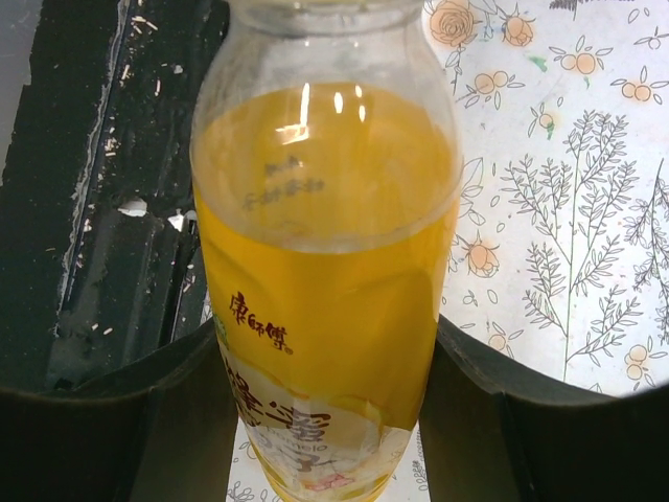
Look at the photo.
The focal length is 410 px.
From the camera's viewpoint, the closer of the spot at <498, 311> and the spot at <488, 485> is the spot at <488, 485>.
The range from the camera to the spot at <140, 225> is 248 mm.
The spot at <163, 304> appears at a camera distance of 244 mm.
In the depth comparison of the spot at <475, 406> and the spot at <27, 284>, the closer one is the spot at <475, 406>.
The camera is separated from the spot at <578, 323> by 227 mm.
The spot at <498, 311> lies at a distance from the spot at <163, 304> of about 194 mm.
Between the spot at <140, 225> and the spot at <475, 406>, the distance is 228 mm.
